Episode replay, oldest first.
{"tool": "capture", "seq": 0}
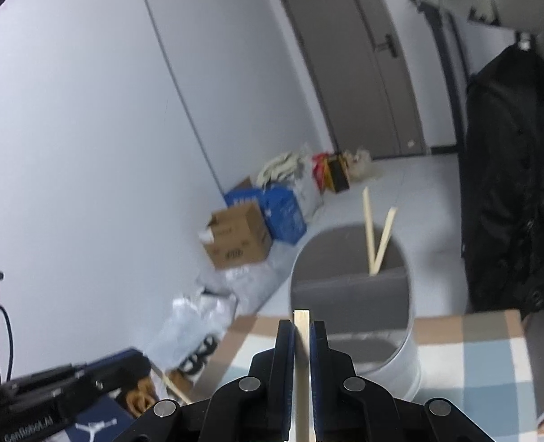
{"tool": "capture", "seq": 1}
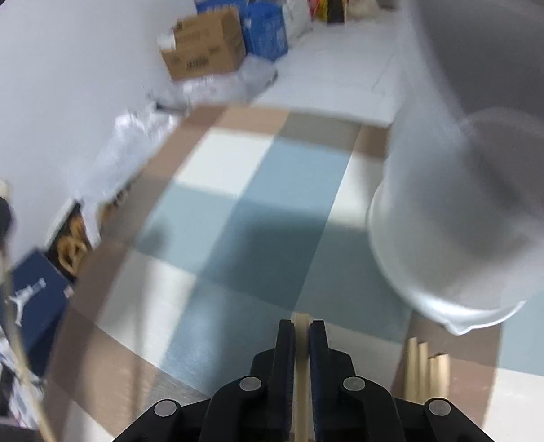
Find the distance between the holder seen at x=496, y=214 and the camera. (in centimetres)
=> about 5.3 cm
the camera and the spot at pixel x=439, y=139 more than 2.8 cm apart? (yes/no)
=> yes
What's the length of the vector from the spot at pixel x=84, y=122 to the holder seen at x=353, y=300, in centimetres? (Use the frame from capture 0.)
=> about 108.0 cm
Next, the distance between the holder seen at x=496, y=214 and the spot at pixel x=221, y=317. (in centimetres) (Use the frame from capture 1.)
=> about 13.7 cm
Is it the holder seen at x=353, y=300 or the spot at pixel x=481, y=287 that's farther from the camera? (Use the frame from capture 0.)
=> the spot at pixel x=481, y=287
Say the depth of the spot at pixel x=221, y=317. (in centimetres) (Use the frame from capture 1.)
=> about 14.5 cm
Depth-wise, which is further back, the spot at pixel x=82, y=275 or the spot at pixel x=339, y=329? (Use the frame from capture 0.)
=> the spot at pixel x=82, y=275
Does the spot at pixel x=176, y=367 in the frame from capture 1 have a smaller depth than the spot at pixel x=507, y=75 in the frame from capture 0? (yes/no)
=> yes
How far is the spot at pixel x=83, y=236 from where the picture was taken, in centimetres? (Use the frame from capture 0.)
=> about 80.9 cm
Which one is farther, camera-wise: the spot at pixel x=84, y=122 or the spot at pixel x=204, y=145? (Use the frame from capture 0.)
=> the spot at pixel x=204, y=145
